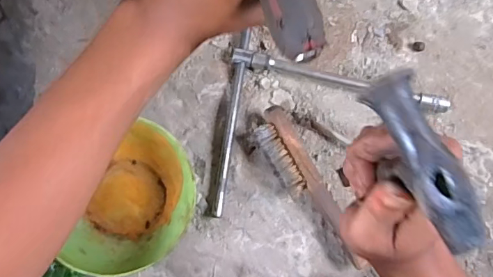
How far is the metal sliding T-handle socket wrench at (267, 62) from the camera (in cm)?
64.8
